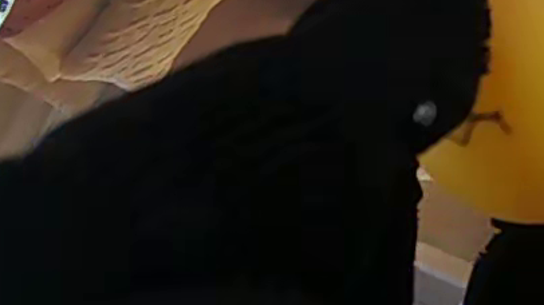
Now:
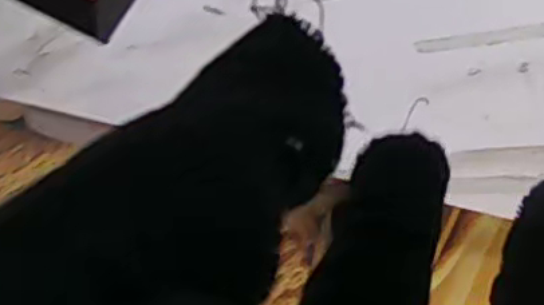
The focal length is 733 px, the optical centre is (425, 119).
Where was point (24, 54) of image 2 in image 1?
out of view
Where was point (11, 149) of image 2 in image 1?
out of view
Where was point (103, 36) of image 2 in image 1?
out of view
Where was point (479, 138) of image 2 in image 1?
out of view
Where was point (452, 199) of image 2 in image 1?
out of view
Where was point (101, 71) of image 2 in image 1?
out of view
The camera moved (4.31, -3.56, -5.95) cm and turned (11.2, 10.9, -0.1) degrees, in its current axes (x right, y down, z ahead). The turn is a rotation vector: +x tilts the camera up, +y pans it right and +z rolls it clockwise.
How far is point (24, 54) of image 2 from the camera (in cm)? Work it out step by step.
In image 1: out of view, so can't triangulate
Depth ≈ 56.0 cm
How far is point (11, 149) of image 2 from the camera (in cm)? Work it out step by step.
In image 1: out of view, so can't triangulate
Depth ≈ 88.9 cm
